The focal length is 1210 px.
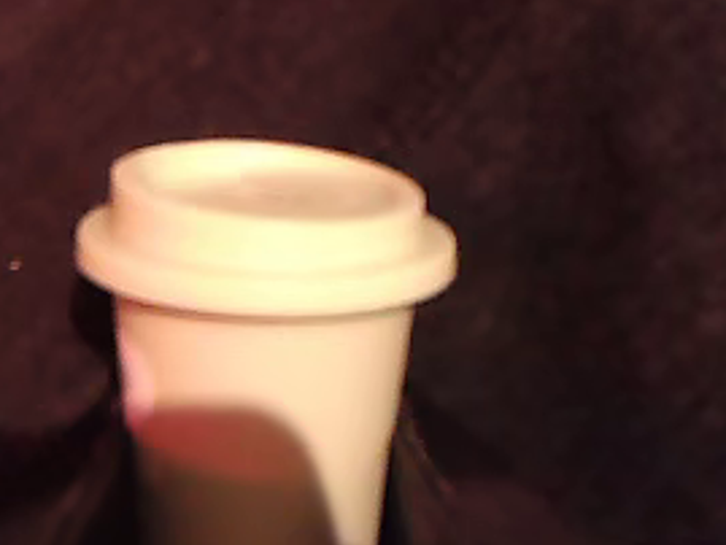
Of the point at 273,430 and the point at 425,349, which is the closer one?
the point at 273,430

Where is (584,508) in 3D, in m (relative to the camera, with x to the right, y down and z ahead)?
(0.020, 0.022, 0.120)

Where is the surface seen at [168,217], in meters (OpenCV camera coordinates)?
(-0.016, -0.004, 0.099)

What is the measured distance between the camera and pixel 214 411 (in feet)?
0.34

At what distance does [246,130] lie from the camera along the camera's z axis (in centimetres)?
14.3

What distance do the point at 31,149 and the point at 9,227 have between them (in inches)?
0.42

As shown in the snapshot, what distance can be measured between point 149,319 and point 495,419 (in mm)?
40

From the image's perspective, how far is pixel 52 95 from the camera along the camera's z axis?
156 millimetres

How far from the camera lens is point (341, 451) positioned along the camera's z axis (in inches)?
4.21

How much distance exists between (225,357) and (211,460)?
1.0cm

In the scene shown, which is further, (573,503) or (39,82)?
(39,82)

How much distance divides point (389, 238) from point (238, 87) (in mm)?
51

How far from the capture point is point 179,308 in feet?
0.32

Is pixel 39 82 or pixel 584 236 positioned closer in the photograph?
pixel 584 236

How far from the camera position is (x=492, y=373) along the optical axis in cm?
12.6

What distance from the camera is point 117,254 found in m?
0.10

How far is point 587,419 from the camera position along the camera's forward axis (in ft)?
0.40
